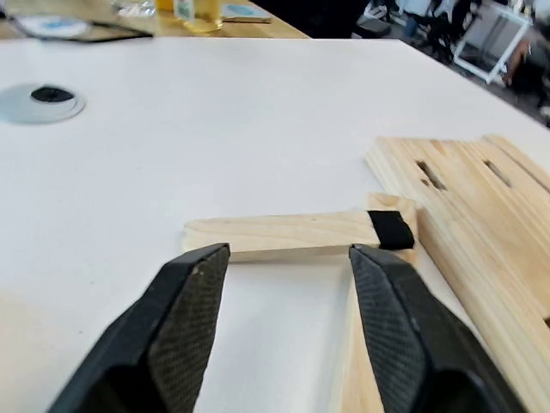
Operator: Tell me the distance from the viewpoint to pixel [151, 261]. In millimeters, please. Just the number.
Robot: 145
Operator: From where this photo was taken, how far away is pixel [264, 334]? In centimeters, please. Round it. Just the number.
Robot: 14
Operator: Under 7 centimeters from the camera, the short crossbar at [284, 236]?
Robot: nope
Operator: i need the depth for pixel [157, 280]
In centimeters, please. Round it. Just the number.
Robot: 7
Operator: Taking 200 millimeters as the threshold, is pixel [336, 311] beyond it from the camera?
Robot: nope
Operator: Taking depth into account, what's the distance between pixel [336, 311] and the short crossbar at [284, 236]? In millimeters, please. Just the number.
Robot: 54
